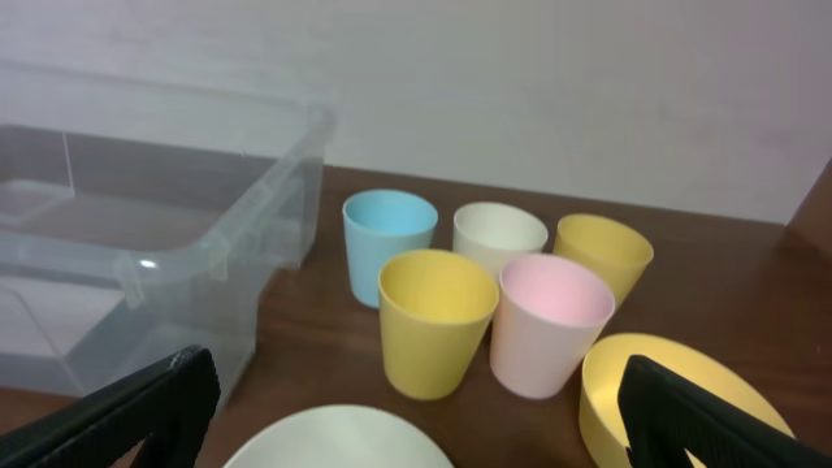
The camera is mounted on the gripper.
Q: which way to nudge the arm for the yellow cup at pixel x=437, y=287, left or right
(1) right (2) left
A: 1
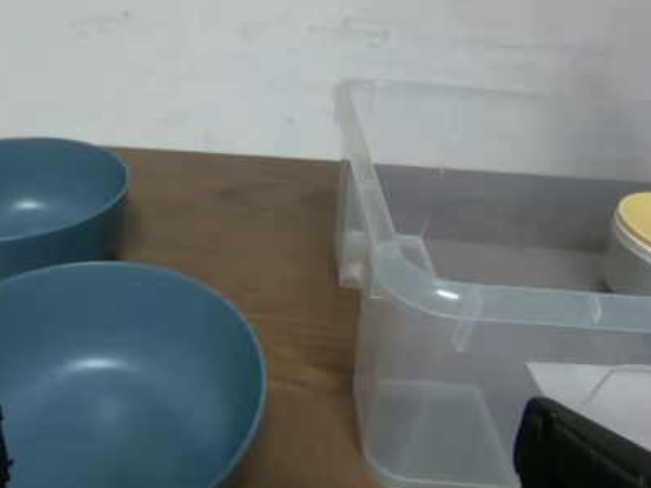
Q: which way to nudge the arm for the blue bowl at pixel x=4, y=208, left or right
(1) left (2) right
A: 1
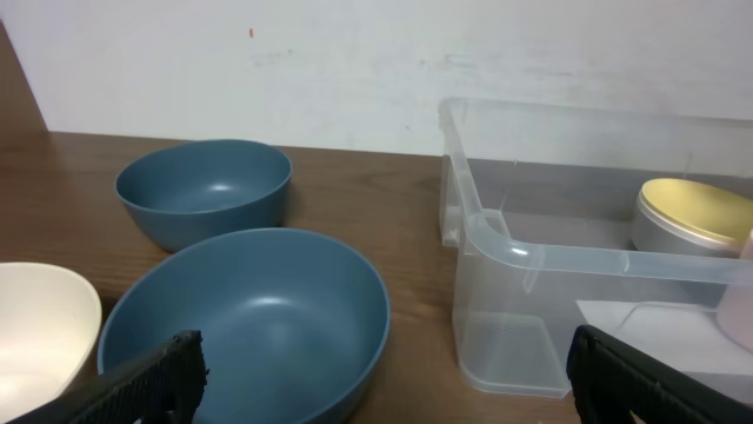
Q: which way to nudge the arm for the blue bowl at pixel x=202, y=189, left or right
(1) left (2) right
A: 1
